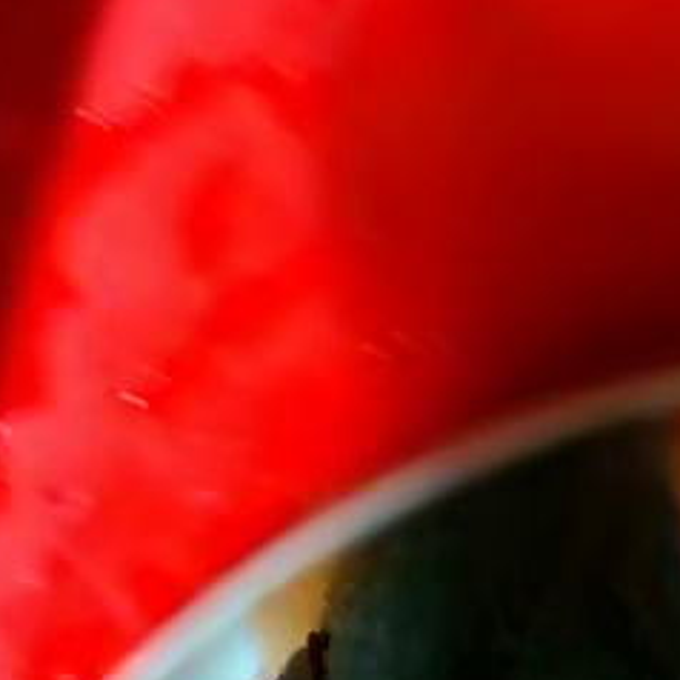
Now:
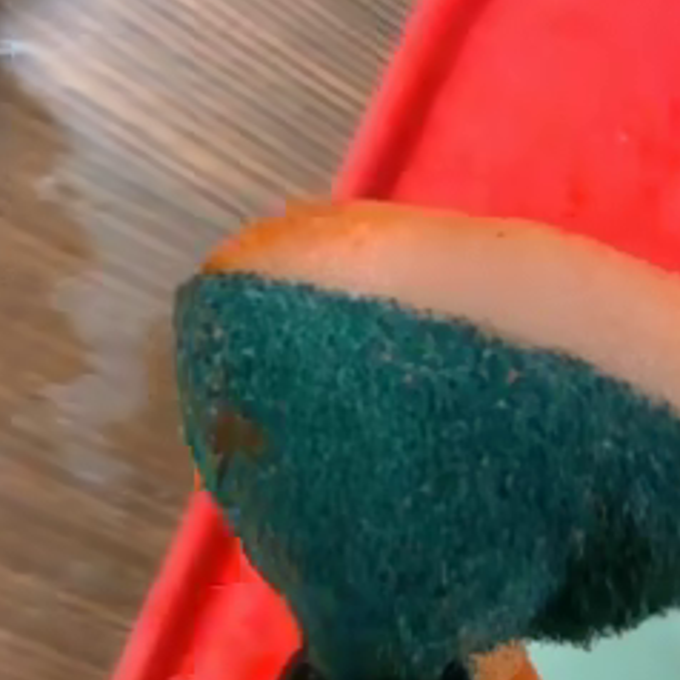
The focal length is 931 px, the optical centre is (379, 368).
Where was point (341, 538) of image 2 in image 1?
moved
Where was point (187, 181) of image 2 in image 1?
out of view
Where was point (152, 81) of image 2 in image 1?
out of view
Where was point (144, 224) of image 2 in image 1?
out of view
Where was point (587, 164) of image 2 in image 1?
out of view
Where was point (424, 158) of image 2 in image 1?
out of view
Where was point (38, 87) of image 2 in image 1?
out of view
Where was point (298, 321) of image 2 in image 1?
moved
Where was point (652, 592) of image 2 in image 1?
on the gripper
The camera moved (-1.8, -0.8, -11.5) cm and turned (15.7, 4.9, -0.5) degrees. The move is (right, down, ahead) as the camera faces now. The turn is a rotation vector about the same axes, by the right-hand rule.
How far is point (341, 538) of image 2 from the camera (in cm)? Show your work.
Match in image 1: it moved, so can't triangulate
Depth by eye ≈ 7.3 cm
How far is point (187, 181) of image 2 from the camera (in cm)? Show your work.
Match in image 1: out of view, so can't triangulate
Depth by eye ≈ 19.1 cm
